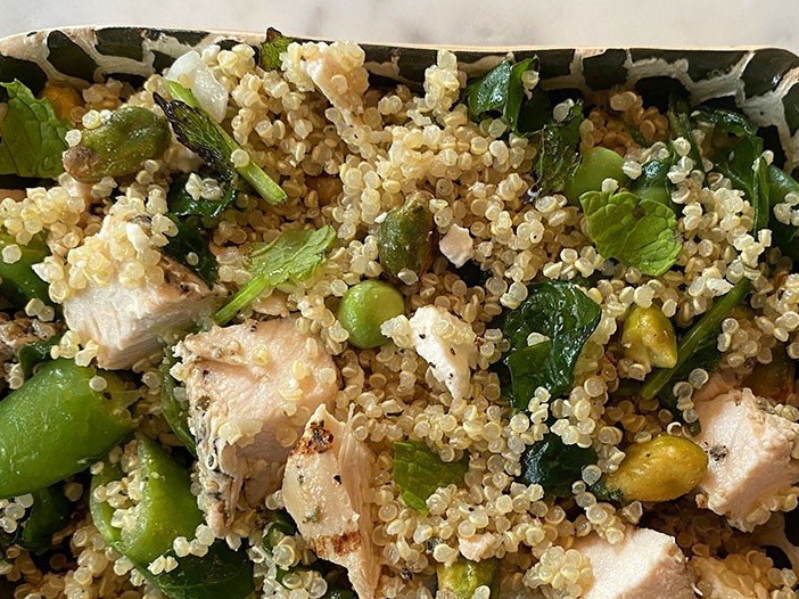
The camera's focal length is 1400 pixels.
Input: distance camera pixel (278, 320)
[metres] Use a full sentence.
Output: Pixel (278, 320) is at a depth of 0.215 m.
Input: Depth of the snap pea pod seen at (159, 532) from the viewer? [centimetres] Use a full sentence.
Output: The snap pea pod seen at (159, 532) is at a depth of 21.0 cm.
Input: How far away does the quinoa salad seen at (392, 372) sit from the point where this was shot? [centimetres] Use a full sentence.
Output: The camera sees the quinoa salad seen at (392, 372) at a depth of 21.7 cm.
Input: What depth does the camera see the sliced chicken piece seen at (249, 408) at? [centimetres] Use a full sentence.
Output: The z-distance from the camera to the sliced chicken piece seen at (249, 408) is 20.7 cm.
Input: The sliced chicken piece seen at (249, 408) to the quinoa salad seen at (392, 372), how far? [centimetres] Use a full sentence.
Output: The segment joining the sliced chicken piece seen at (249, 408) and the quinoa salad seen at (392, 372) has a length of 2.3 cm.
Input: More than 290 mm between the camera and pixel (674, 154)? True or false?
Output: False.
